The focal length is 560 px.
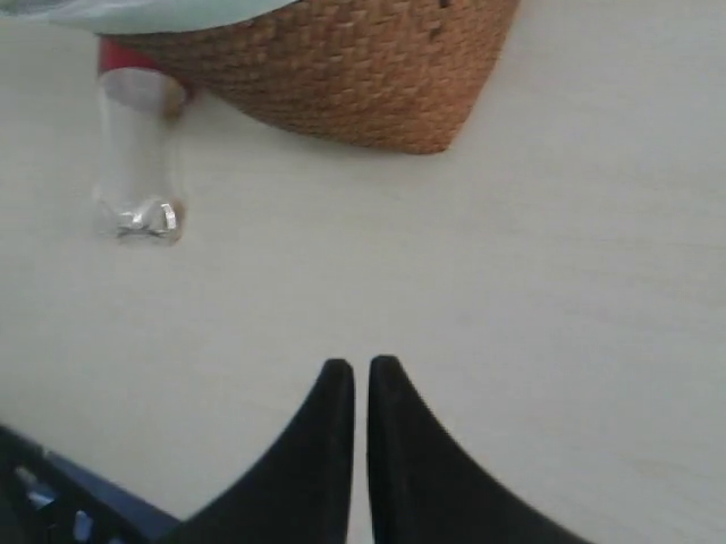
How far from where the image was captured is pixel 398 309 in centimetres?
33.9

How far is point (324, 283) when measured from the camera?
365 millimetres

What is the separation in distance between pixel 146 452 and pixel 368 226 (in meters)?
0.224

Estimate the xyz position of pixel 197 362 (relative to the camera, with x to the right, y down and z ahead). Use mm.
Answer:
(-115, 80, 394)

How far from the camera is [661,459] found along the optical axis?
0.872 feet

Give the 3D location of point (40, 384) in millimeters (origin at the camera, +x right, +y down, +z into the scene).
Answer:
(-258, 110, 454)

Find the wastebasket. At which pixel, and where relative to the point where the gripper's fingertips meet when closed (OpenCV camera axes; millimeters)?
[340, 67], offset (-8, -111, 125)

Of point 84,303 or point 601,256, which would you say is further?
point 84,303

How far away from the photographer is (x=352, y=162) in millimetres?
376

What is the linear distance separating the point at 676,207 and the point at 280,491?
0.282 meters

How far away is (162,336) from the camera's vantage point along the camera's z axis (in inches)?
16.26

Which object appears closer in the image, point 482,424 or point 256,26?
point 256,26

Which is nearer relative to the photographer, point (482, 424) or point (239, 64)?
point (239, 64)

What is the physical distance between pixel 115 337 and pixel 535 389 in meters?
0.312

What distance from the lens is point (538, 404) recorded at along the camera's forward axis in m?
0.294

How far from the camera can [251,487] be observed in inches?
2.77

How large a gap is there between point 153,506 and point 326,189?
24.5 centimetres

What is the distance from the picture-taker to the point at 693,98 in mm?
295
